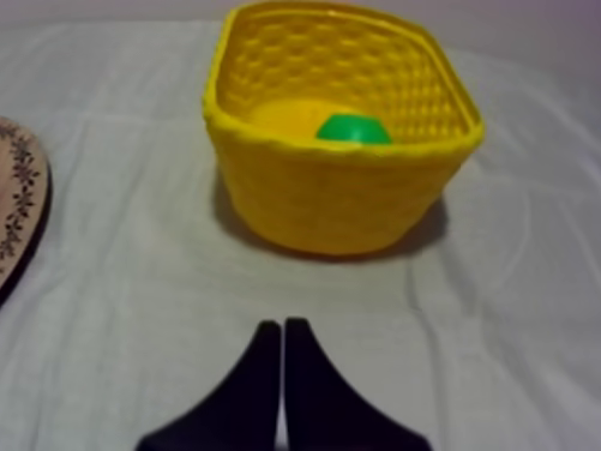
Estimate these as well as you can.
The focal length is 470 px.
[request] Assess if the spot at column 470, row 36 is at a larger distance from the camera than the yellow basket at column 329, row 192.
[reply] yes
[request] does the camera sit more than 0.6 m from the spot at column 368, row 277
[reply] no
[request] Measured from the camera, is the spot at column 454, row 325 farther than the spot at column 313, row 76?
[reply] no
